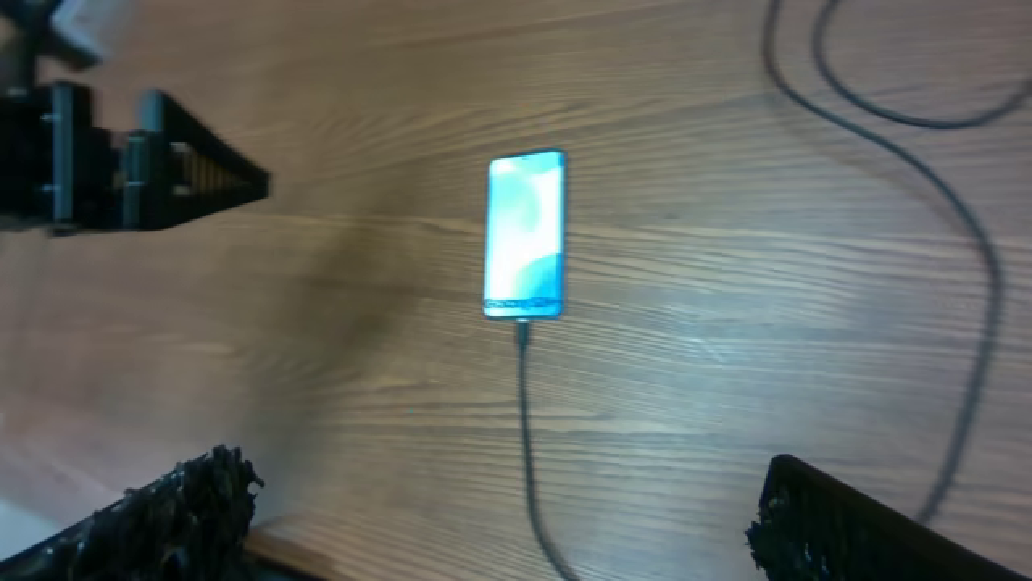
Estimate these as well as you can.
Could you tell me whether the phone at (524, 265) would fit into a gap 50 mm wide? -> No
